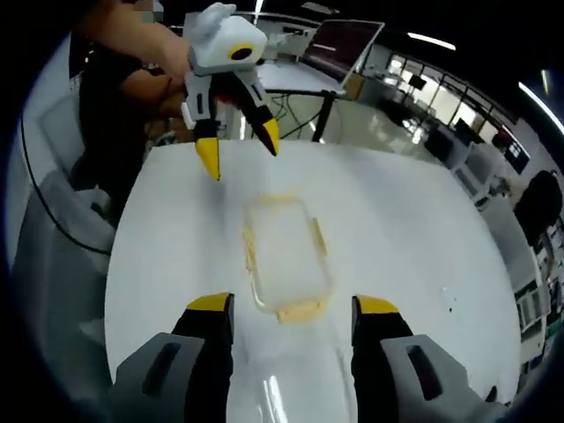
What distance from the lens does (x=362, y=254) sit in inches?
11.05

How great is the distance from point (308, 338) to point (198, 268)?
16.7 centimetres

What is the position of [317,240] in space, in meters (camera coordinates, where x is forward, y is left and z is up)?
(0.283, -0.044, -0.040)

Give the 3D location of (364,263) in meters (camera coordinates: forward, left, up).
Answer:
(0.271, -0.118, -0.078)

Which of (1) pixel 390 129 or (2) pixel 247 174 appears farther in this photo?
(1) pixel 390 129

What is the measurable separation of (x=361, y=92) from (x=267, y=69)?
450.8 cm

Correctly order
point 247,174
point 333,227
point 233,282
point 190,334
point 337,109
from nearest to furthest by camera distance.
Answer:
1. point 190,334
2. point 233,282
3. point 333,227
4. point 247,174
5. point 337,109

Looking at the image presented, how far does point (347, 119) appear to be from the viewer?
9.492 ft

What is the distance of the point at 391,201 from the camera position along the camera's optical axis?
38.5 cm

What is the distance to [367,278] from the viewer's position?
255 mm

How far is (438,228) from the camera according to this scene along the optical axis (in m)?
0.366

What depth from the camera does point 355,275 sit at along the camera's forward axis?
0.839ft

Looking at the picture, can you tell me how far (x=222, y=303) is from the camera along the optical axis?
3.64 inches

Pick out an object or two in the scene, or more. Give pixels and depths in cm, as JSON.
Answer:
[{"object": "white table", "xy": [405, 229], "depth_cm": 33.7}]

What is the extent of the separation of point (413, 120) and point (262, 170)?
501.6 centimetres

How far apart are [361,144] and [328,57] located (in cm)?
224.4

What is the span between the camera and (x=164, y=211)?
0.853 ft

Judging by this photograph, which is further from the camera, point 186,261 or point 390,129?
point 390,129
